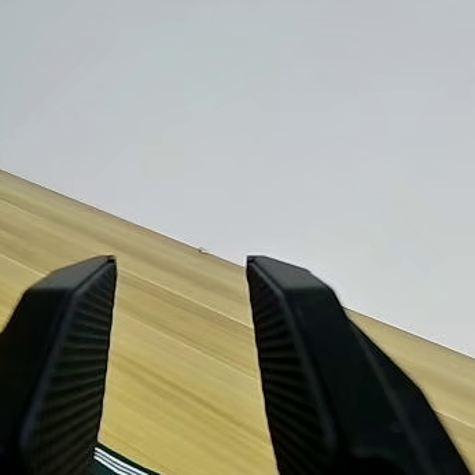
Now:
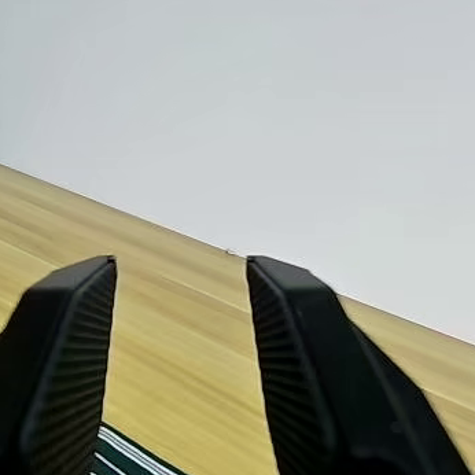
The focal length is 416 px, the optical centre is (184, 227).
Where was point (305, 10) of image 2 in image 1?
[280, 14]
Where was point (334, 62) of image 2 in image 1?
[308, 66]
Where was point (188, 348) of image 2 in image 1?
[156, 348]
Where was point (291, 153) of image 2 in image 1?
[266, 155]
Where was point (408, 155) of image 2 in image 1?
[378, 159]
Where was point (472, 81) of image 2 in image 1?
[440, 88]
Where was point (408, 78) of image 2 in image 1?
[378, 84]
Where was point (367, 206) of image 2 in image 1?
[338, 208]
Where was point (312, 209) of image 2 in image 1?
[286, 210]
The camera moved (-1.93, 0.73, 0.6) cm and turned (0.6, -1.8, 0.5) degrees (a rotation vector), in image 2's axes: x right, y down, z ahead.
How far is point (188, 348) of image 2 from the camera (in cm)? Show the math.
Same point in image 1: (156, 348)
Lens distortion: small
Without the rotation = (156, 348) rotated by (-0.6, 1.8, -0.5) degrees = (170, 353)
Parallax in x = 170 - 188 = -18 px
Pixels from centre = 170 - 184 = -14 px
Depth = (focal length · move right - pixels from centre · move ahead) / parallax = (416 · (-1.93) - (-14) · 0.6) / (-18) = (-802.88 - (-8.4)) / (-18) = -794.48 / (-18) = 44.1 cm
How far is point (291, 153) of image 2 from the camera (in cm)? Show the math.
Same point in image 1: (266, 155)
Lens distortion: small
Without the rotation = (266, 155) rotated by (-0.6, 1.8, -0.5) degrees = (279, 158)
Parallax in x = 279 - 291 = -12 px
Pixels from centre = 279 - 184 = 95 px
Depth = (focal length · move right - pixels from centre · move ahead) / parallax = (416 · (-1.93) - 95 · 0.6) / (-12) = (-802.88 - 57) / (-12) = -859.88 / (-12) = 71.7 cm
